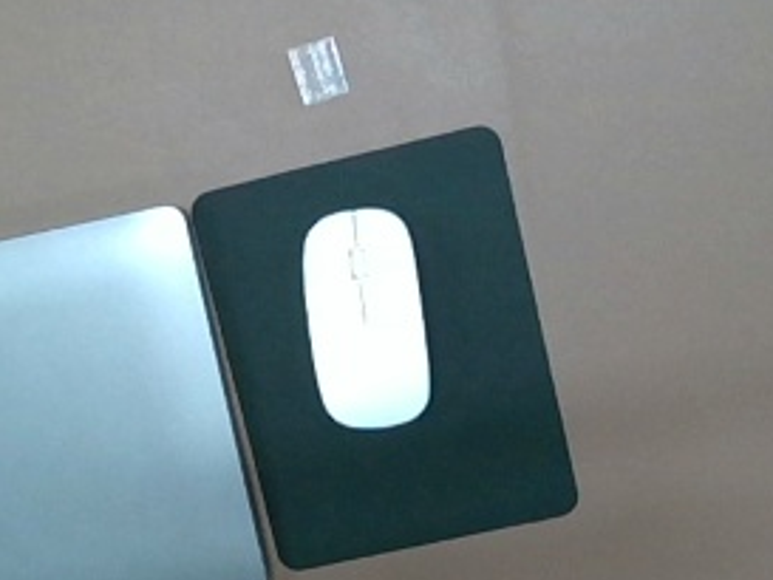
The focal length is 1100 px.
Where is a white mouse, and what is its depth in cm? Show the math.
Position in the image: (361, 275)
Opposite edges: (351, 209), (379, 428)
Span in the image = √((379 - 351)² + (428 - 209)²) = 221 px
Actual span ≈ 11.5 cm
Depth = focal length · actual span / span in the image = 1100 · 11.5 / 221 = 57.2 cm
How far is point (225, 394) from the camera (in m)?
0.571
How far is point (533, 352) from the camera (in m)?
0.568
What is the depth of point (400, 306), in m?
0.566
